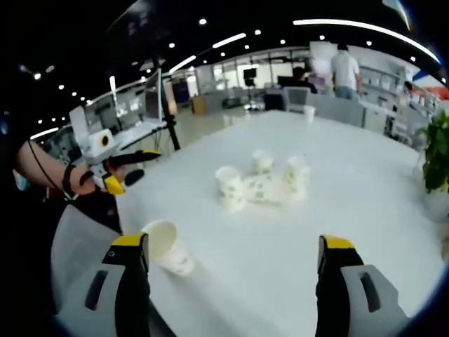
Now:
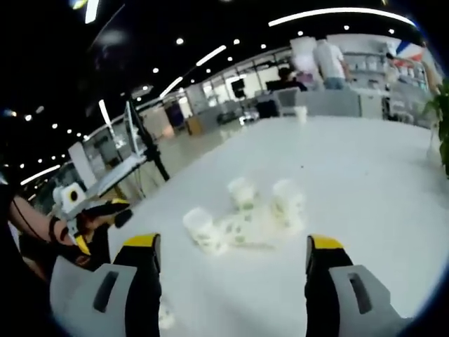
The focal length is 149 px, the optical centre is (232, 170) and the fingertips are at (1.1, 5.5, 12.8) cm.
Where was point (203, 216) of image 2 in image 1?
[233, 172]
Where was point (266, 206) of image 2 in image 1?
[282, 173]
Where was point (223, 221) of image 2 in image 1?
[246, 179]
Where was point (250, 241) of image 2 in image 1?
[266, 198]
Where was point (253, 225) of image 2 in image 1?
[272, 184]
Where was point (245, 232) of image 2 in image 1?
[265, 189]
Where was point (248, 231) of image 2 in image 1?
[268, 188]
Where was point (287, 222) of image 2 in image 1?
[295, 188]
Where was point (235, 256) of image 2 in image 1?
[251, 210]
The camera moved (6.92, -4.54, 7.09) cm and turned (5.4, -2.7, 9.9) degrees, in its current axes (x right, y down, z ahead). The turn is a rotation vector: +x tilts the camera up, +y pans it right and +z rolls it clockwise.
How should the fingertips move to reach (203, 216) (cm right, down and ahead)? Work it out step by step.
Same point in image 1: (233, 172)
Lens distortion: small
With the camera's turn undone = (233, 172) rotated by (-5.4, 2.7, -9.9) degrees = (242, 185)
Disparity in x = 242 - 203 = 39 px
Pixels from centre = 242 - 232 = 10 px
Depth = (focal length * move right - pixels from centre * move ahead) / disparity = (149 * 6.92 - 10 * 7.09) / 39 = (1031.08 - 70.9) / 39 = 960.18 / 39 = 24.6 cm
Right of the camera ≈ -5.0 cm
Down from the camera ≈ 7.9 cm
From the fingertips = (right, down, depth) - fingertips = (-5.0, 7.9, 24.6) - (1.1, 5.5, 12.8) = (-6.1, 2.4, 11.8) cm
If I closed now, would that point be between the fingertips? no
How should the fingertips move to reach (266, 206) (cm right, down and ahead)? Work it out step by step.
Same point in image 1: (282, 173)
Lens distortion: too large to triangulate
Depth ≈ 23.9 cm
Right of the camera ≈ 5.8 cm
Down from the camera ≈ 6.0 cm
From the fingertips = (right, down, depth) - fingertips = (5.8, 6.0, 23.9) - (1.1, 5.5, 12.8) = (4.7, 0.5, 11.1) cm
If I closed now, would that point be between the fingertips? no
